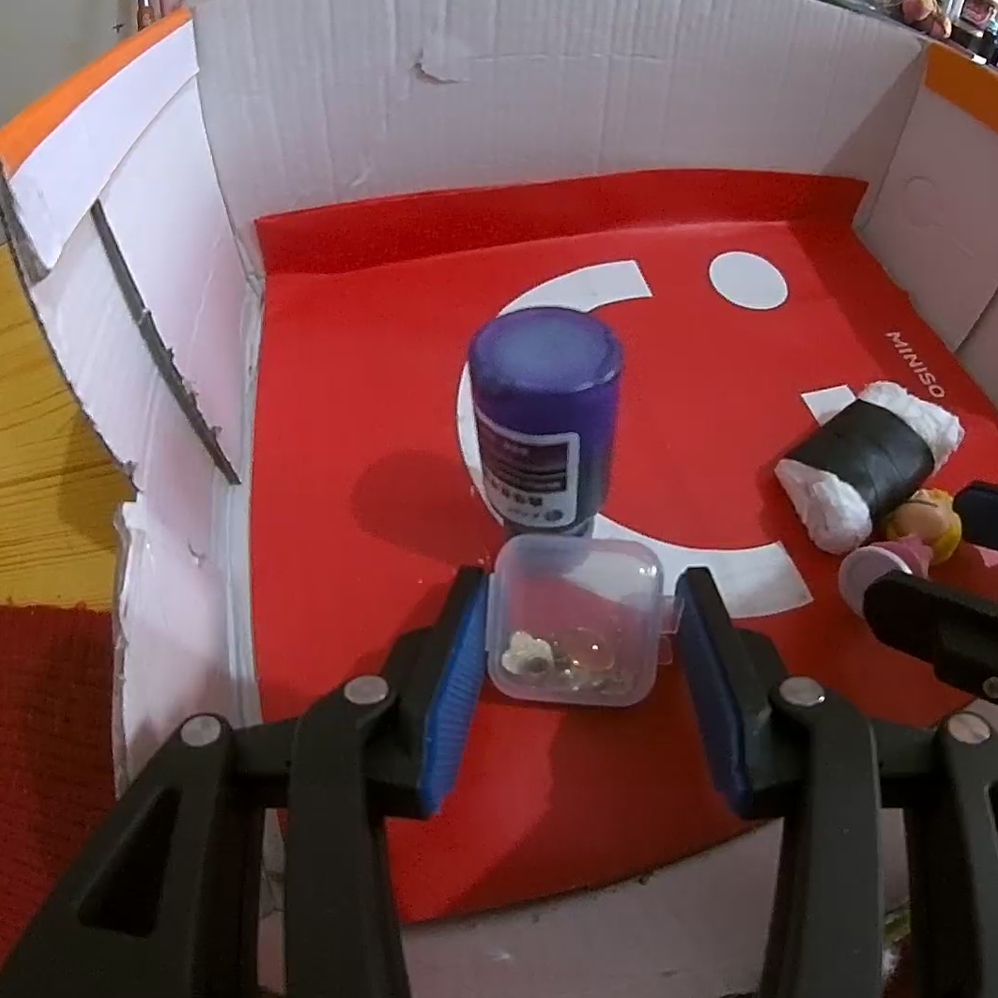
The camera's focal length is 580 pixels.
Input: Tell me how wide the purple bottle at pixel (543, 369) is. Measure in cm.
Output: 2.4 centimetres
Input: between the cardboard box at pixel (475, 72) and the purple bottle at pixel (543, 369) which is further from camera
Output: the cardboard box
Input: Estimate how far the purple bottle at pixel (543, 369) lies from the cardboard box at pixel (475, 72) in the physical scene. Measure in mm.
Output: 124 millimetres
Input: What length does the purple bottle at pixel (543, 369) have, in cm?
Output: 4.2 centimetres
